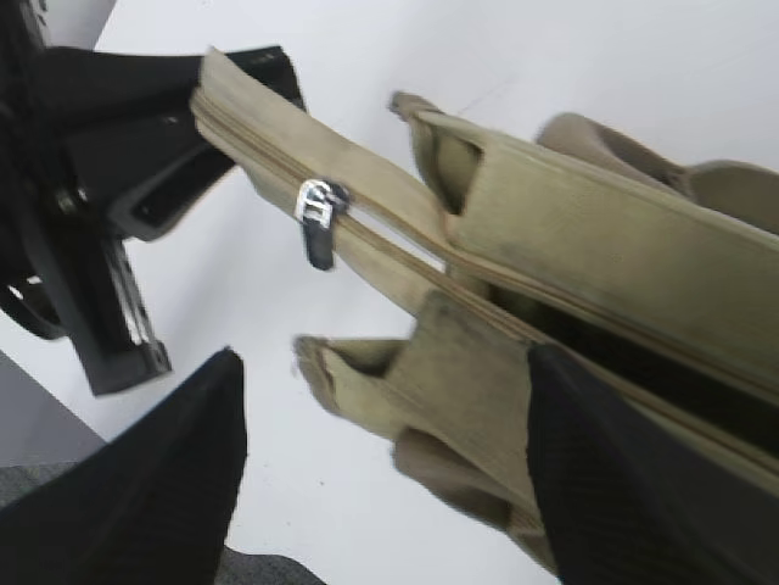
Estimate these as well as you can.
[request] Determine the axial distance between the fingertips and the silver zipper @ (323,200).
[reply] 5.9 centimeters
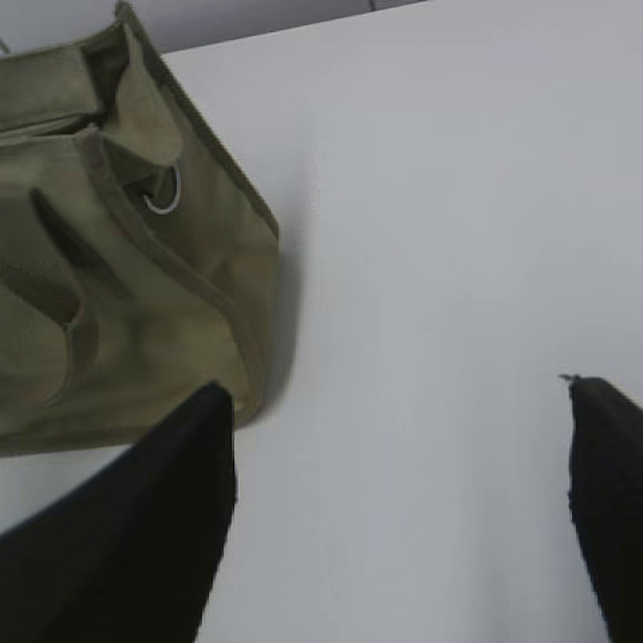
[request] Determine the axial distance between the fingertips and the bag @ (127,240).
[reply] 19.2 centimeters
